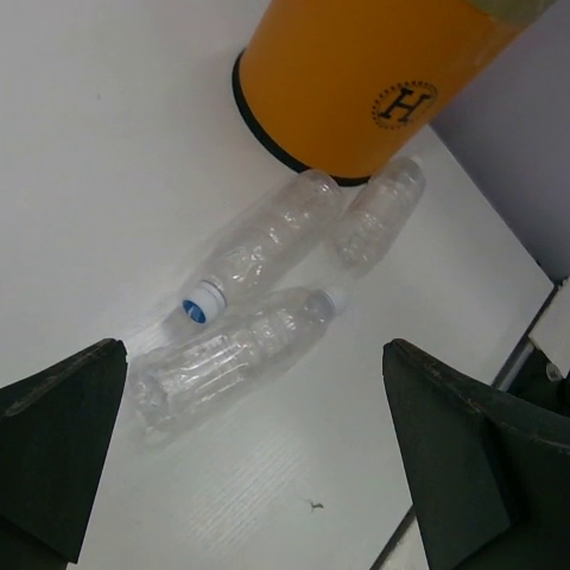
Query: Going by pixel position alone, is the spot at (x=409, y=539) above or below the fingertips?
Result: below
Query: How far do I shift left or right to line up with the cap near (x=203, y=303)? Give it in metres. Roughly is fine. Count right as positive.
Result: -0.05
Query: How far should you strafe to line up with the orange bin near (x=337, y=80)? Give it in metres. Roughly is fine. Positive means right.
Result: +0.07
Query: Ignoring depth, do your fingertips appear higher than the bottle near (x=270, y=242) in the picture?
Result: no
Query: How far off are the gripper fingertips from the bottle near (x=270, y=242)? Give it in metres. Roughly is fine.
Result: 0.34
